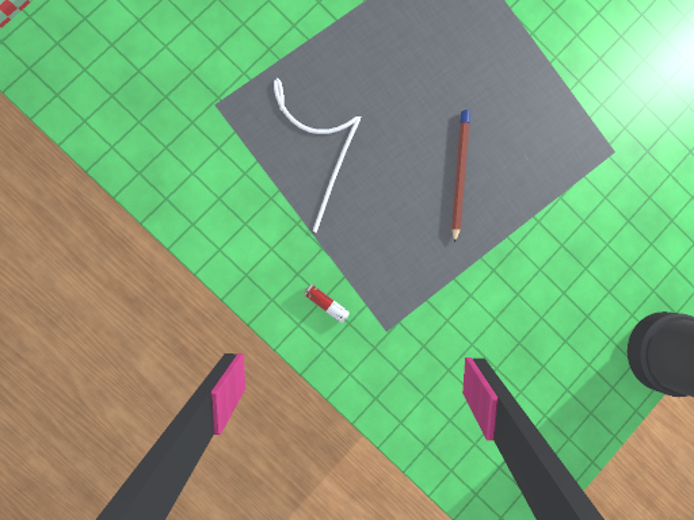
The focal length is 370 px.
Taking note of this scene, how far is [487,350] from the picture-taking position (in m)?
0.40

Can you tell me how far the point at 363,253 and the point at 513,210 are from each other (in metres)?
0.17

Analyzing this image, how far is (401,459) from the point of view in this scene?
0.39 m

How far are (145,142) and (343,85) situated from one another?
21.4 cm

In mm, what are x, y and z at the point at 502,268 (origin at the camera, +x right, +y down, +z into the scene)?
(170, 10, 404)

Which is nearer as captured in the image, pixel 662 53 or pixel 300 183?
pixel 300 183

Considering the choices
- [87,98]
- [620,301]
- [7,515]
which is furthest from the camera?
[7,515]

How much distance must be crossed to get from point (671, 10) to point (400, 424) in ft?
1.86

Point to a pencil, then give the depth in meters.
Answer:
(460, 172), 0.393 meters

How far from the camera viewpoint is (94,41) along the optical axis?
0.38m

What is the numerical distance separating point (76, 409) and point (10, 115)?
0.77 m

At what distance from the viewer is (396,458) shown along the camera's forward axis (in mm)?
389

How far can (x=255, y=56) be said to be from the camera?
1.279ft

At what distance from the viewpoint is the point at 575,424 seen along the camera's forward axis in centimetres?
40.5

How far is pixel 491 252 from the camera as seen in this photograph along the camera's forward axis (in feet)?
1.32

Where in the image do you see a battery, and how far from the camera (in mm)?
(325, 304), 373 mm

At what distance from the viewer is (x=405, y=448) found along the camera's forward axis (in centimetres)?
39.0

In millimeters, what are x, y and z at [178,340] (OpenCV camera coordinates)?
(-438, 209, 956)

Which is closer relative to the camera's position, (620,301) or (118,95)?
(118,95)
